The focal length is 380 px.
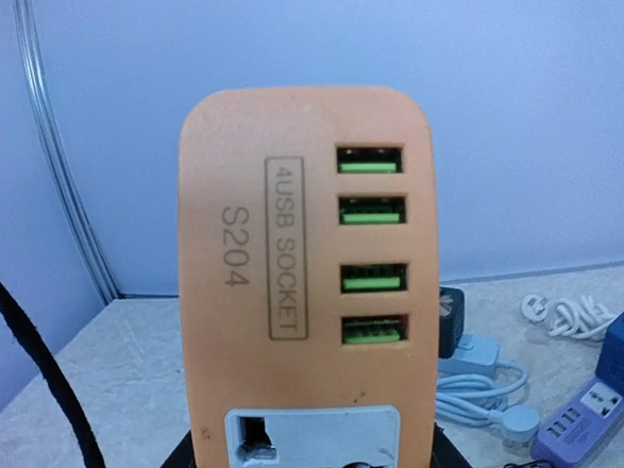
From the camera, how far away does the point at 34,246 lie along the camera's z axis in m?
0.589

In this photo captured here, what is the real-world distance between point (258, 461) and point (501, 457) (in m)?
0.314

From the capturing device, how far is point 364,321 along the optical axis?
0.067 m

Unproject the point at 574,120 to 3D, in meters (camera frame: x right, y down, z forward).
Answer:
(0.382, -0.167, 0.438)

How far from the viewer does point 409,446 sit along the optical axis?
6.4 centimetres

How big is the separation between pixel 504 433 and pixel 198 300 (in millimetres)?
319

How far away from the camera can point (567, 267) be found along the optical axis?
20.74 inches

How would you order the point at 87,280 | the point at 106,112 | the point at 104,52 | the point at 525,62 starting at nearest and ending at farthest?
1. the point at 525,62
2. the point at 104,52
3. the point at 106,112
4. the point at 87,280

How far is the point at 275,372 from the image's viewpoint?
64 mm

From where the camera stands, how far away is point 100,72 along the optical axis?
564mm

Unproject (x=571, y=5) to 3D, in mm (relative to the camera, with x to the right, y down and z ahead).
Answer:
(365, -323, 371)

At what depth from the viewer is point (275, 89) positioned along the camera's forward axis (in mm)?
67

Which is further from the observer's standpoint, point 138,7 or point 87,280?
point 87,280

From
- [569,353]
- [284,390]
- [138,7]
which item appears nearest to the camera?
[284,390]

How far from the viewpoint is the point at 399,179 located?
0.066 m

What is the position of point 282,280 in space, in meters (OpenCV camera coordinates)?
(-0.005, 0.008, 0.065)

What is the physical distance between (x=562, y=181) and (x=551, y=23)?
0.765 ft

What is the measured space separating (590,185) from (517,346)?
0.950 feet

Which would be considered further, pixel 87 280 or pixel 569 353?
pixel 87 280

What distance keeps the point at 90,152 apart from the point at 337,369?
0.741 m

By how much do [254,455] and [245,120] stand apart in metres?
0.065

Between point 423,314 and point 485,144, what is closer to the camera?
point 423,314

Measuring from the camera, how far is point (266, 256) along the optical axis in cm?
6.5
